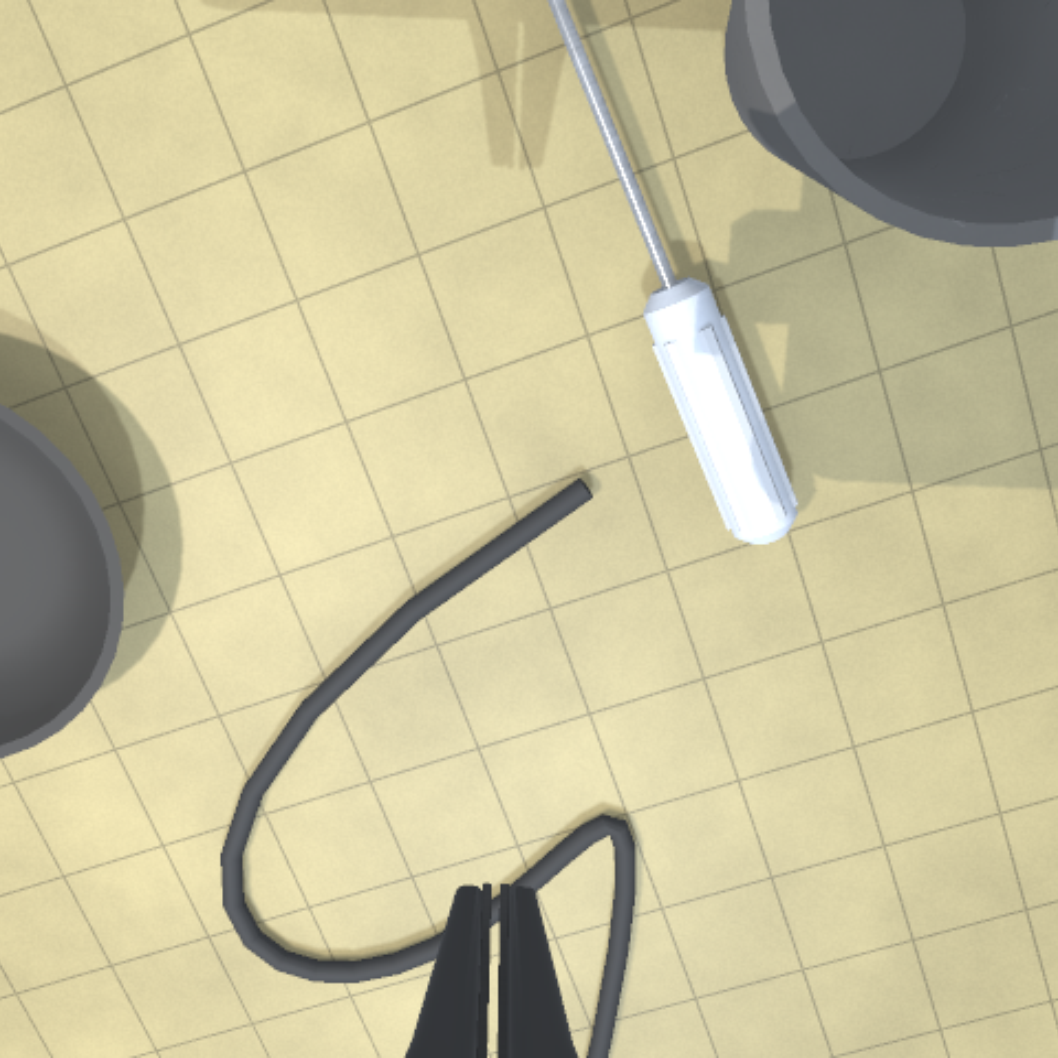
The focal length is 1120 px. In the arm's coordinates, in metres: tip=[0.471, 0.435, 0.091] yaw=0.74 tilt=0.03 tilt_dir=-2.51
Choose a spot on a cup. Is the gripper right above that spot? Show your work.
Cup: at (999, 102)
Where the gripper would land: (522, 570)
Offset right in the image ≈ 0.083 m
Offset up in the image ≈ 0.101 m
Image right, in the arm's axes = (cos(yaw), sin(yaw)) = (cos(0.74), sin(0.74)) = (0.738, 0.674)
Image up, in the arm's axes = (-sin(yaw), cos(yaw)) = (-0.674, 0.738)
Move = offset right × image right + offset up × image up = 0.083 × (0.738, 0.674) + 0.101 × (-0.674, 0.738) = (-0.007, 0.130) m
Target = tip + move = (0.471, 0.435) + (-0.007, 0.130) = (0.464, 0.565) m
Distance to move = √((-0.007)² + 0.130²) = 0.130 m
Lined up (within 0.02 m)? 0.130 ≥ 0.02, so no
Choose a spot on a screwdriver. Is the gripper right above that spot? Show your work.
Screwdriver: at (699, 360)
Where the gripper would land: (522, 570)
Offset right in the image ≈ 0.035 m
Offset up in the image ≈ 0.052 m
Image right, in the arm's axes = (cos(yaw), sin(yaw)) = (cos(0.74), sin(0.74)) = (0.738, 0.674)
Image up, in the arm's axes = (-sin(yaw), cos(yaw)) = (-0.674, 0.738)
Move = offset right × image right + offset up × image up = 0.035 × (0.738, 0.674) + 0.052 × (-0.674, 0.738) = (-0.009, 0.062) m
Target = tip + move = (0.471, 0.435) + (-0.009, 0.062) = (0.462, 0.497) m
Distance to move = √((-0.009)² + 0.062²) = 0.063 m
Lined up (within 0.02 m)? 0.063 ≥ 0.02, so no
